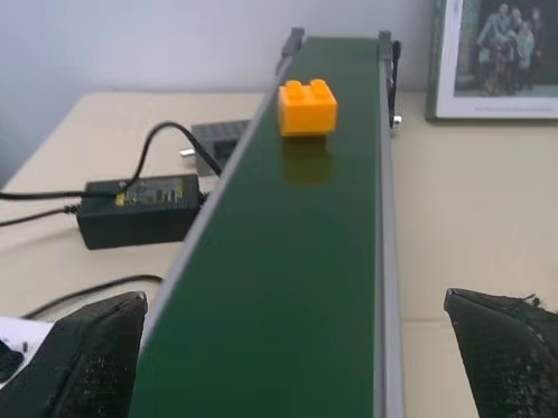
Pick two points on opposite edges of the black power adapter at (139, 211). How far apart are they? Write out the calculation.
True size ≈ 5.4 cm
Edge pixels: (137, 180), (143, 244)
Size in the image = √((143 − 137)² + (244 − 180)²) = 64 px
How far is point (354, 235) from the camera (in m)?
0.22
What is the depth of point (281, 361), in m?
0.16
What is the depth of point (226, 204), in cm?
24.4
